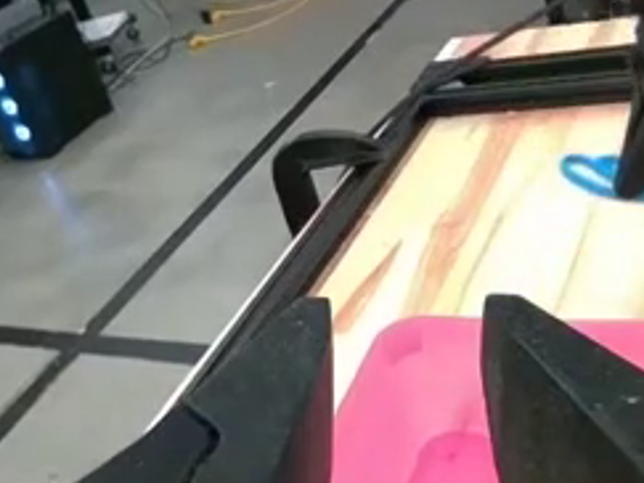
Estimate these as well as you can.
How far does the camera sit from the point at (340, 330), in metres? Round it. 0.55
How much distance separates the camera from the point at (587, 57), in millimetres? 748
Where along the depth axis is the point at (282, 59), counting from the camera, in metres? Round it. 3.82
